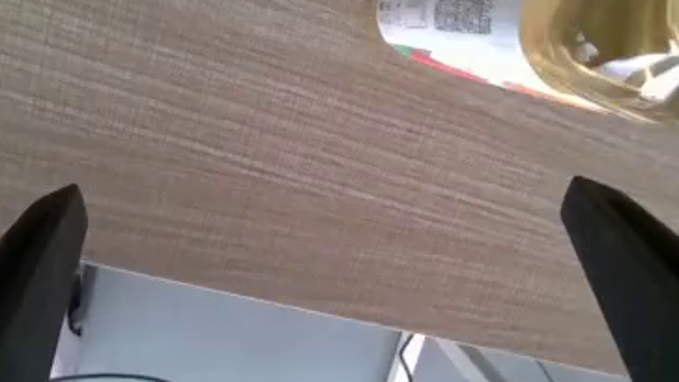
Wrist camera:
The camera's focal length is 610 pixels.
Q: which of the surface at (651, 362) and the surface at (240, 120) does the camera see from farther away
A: surface at (240, 120)
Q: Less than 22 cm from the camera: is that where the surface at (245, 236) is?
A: no
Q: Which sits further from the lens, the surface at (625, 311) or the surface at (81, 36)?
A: surface at (81, 36)
